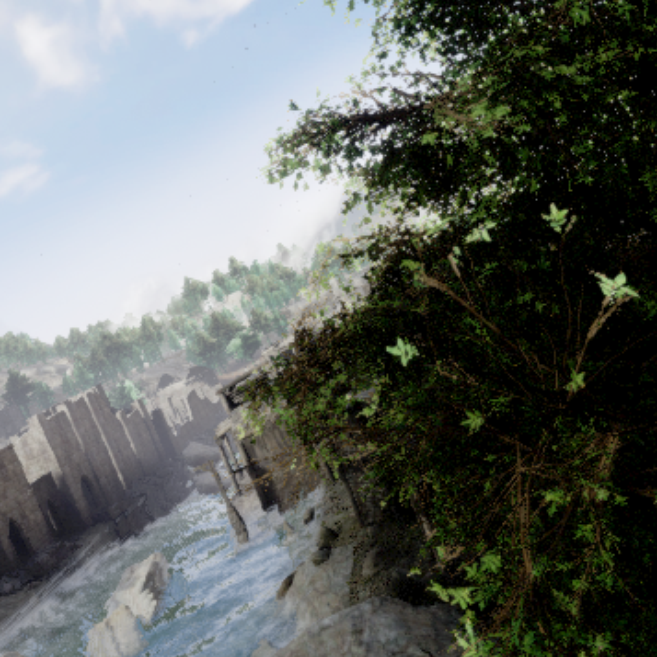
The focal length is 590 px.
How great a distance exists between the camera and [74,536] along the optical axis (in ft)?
186

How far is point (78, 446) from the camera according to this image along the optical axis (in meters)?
62.4

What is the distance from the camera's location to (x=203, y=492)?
61109 millimetres

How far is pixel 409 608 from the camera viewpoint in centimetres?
1773

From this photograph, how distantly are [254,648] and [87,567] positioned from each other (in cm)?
3003

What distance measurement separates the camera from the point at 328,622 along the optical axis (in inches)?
675

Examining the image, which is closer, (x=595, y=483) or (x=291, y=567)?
(x=595, y=483)

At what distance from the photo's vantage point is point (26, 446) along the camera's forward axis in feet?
192

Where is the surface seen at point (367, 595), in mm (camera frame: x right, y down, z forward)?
(1279, 10094, 22971)

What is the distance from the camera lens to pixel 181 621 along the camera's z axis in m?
32.2

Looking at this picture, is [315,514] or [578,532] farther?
[315,514]

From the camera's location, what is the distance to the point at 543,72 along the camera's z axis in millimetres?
4629

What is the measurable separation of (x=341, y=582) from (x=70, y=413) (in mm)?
47304

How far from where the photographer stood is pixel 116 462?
6744 centimetres

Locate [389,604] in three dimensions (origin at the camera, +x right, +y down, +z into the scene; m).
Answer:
(1.63, 8.07, 17.85)

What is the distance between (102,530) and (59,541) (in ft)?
20.2

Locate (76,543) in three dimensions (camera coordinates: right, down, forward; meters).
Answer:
(-24.37, 20.74, 54.59)

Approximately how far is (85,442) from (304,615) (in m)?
46.6

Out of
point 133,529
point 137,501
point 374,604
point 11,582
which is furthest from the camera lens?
point 137,501

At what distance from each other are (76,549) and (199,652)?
3088 centimetres

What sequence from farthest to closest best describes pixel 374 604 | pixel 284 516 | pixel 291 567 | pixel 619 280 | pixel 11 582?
1. pixel 11 582
2. pixel 284 516
3. pixel 291 567
4. pixel 374 604
5. pixel 619 280

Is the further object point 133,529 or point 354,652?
point 133,529

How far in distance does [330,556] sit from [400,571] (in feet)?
25.3
